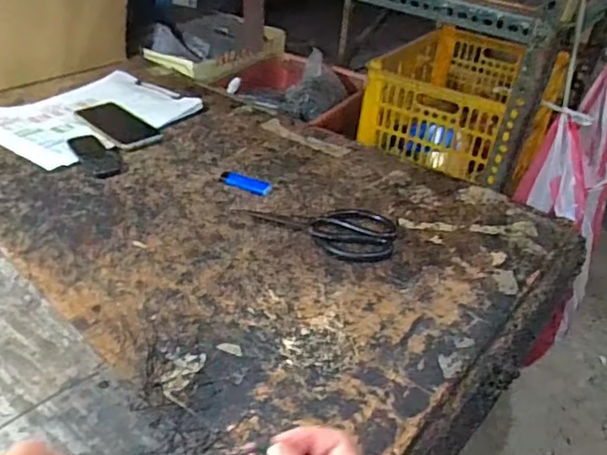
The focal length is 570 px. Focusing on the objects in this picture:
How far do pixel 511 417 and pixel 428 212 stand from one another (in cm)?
87.8

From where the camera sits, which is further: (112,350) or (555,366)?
(555,366)

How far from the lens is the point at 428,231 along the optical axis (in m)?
0.762

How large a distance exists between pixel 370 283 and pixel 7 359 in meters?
0.383

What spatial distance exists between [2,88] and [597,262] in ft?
6.963

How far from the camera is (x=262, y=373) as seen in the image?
0.557 metres

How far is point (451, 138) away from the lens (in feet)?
3.272

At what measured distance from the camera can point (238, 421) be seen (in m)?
0.513

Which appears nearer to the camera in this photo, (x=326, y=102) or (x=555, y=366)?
(x=326, y=102)

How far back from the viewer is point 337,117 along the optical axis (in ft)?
4.010

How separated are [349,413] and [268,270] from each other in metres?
0.220

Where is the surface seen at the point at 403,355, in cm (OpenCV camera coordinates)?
(10.2, 13.0, 58.0)

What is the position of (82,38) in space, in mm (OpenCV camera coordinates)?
(-425, -363, 1121)

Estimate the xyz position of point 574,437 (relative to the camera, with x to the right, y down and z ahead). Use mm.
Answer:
(665, 516, 1389)

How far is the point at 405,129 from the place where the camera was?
40.71 inches

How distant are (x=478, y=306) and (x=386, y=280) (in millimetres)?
109

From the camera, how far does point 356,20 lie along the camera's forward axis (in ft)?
8.851

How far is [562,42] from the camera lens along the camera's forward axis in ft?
2.391

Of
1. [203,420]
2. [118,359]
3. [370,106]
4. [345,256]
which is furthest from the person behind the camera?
[370,106]

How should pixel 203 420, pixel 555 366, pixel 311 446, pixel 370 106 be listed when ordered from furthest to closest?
pixel 555 366
pixel 370 106
pixel 203 420
pixel 311 446

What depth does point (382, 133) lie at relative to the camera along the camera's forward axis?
1045 mm

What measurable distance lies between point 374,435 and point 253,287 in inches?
9.08

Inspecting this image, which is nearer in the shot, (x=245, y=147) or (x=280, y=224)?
(x=280, y=224)
